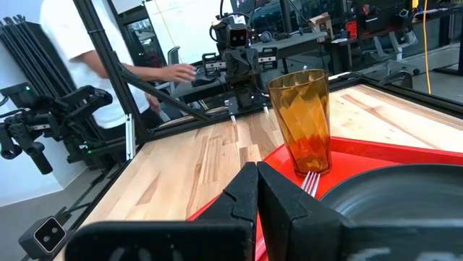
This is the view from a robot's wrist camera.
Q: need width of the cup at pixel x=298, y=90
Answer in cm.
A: around 7.1 centimeters
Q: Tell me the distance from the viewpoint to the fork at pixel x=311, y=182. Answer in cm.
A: around 34.9 centimeters
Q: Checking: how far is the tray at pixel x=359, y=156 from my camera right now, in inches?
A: around 15.7 inches
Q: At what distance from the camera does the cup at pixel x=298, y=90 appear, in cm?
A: around 31.3 centimeters
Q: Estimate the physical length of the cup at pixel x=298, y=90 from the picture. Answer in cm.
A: around 16.7 centimeters
